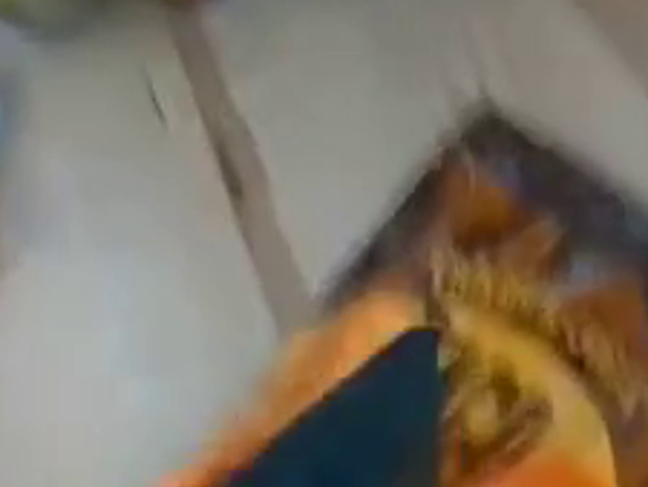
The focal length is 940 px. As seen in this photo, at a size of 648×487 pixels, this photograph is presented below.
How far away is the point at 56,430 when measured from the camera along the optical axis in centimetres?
21.6

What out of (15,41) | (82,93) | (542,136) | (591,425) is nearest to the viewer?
(591,425)

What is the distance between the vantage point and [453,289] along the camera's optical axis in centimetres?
17.5

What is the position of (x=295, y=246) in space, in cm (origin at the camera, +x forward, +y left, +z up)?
(20.2, 0.5, 0.0)

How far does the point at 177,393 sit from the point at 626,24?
0.12m

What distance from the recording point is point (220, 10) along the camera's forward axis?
9.69 inches

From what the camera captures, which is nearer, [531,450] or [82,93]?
[531,450]

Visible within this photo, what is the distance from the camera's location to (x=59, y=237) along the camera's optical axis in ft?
0.79

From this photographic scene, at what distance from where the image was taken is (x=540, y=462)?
150 millimetres

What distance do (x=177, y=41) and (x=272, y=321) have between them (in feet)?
0.30

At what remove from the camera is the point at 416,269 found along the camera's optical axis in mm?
182

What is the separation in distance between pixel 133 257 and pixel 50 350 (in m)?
0.03

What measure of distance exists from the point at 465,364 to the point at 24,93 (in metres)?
0.17

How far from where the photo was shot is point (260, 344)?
0.645ft

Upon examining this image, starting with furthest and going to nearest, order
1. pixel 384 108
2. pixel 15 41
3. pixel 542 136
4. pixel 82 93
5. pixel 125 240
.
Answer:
pixel 15 41
pixel 82 93
pixel 125 240
pixel 384 108
pixel 542 136

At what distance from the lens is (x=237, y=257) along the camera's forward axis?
0.687 feet

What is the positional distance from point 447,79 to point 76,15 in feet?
0.40

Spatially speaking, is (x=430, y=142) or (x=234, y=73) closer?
(x=430, y=142)

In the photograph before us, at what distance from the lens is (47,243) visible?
0.24 metres

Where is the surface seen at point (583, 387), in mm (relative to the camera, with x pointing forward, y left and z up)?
(153, -44, -24)

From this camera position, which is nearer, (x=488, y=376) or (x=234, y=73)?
(x=488, y=376)

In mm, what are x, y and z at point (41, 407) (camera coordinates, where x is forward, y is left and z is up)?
(221, 61, -36)

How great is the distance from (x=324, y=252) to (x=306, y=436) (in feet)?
0.39
